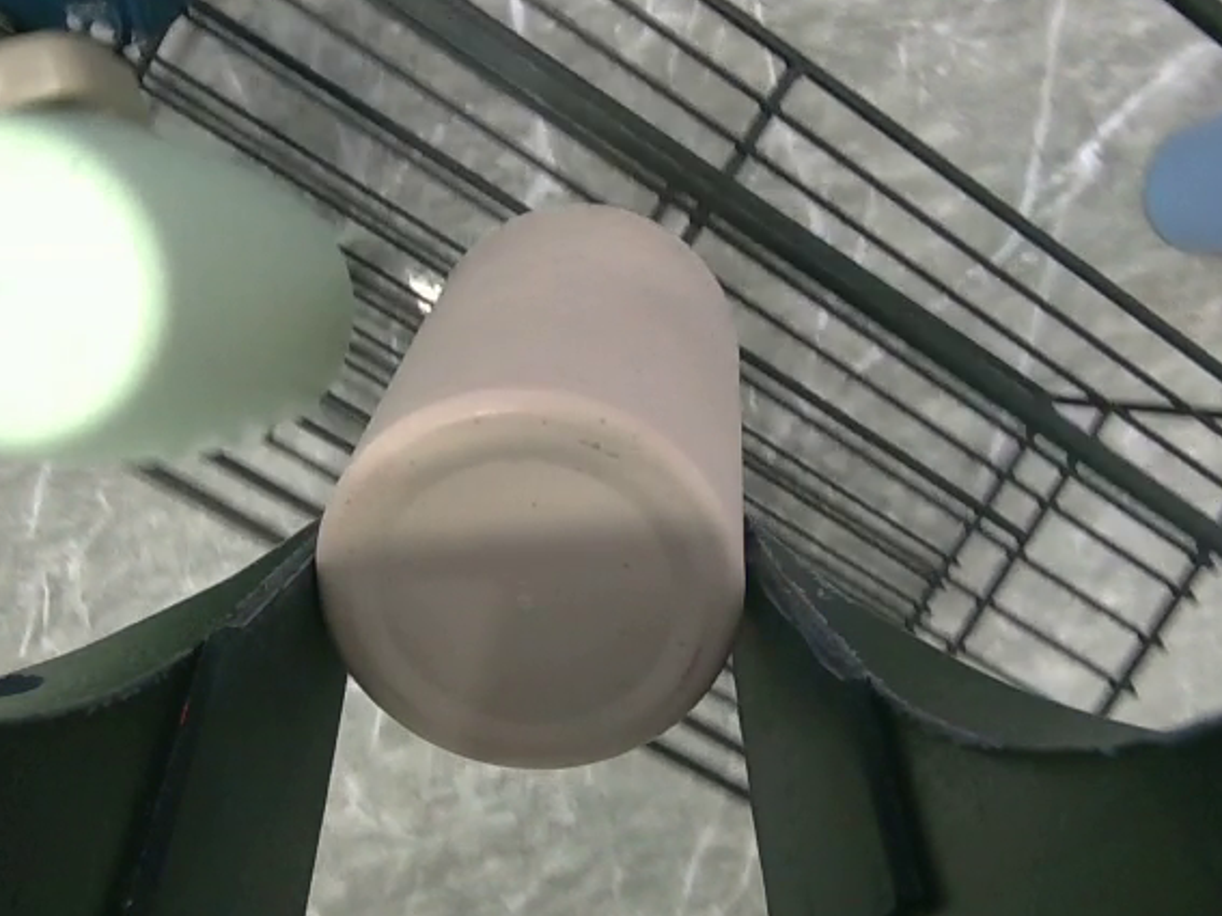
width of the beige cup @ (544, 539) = 5.6 cm
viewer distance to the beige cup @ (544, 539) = 11.3 cm
